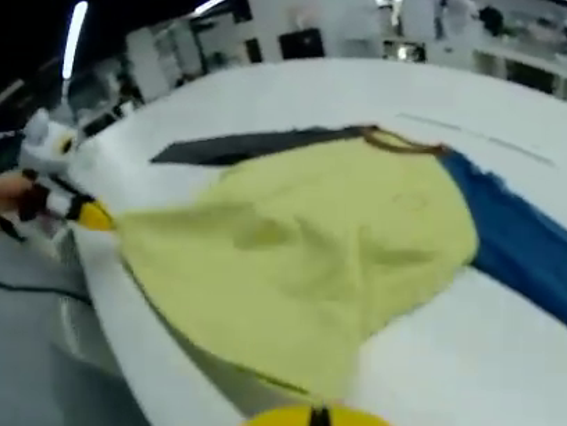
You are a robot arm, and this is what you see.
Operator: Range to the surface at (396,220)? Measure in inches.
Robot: 10.5 inches
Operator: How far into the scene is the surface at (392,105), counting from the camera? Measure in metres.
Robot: 0.562 metres
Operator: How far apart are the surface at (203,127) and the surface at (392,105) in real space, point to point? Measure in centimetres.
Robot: 44.5 centimetres
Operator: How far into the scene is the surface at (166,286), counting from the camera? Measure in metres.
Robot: 0.271 metres
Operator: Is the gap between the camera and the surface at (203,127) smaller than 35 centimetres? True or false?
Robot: false
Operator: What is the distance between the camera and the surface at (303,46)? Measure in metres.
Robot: 2.433 metres
